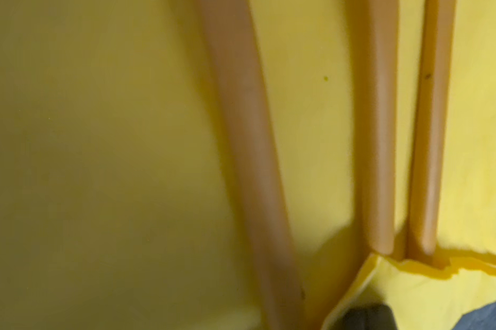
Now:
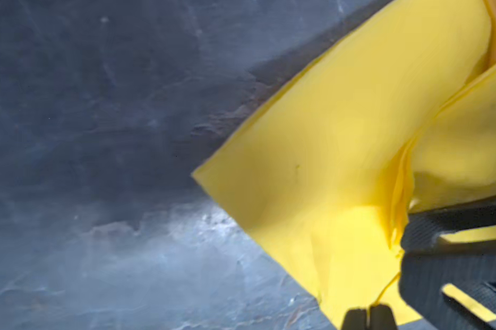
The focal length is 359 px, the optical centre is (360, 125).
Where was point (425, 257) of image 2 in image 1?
moved
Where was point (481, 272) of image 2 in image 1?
moved
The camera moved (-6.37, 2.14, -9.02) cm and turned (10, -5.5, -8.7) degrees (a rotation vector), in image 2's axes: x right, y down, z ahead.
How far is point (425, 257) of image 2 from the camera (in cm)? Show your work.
Match in image 1: it moved, so can't triangulate
Depth by eye ≈ 12.0 cm
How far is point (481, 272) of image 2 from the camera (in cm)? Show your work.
Match in image 1: it moved, so can't triangulate
Depth by eye ≈ 11.2 cm
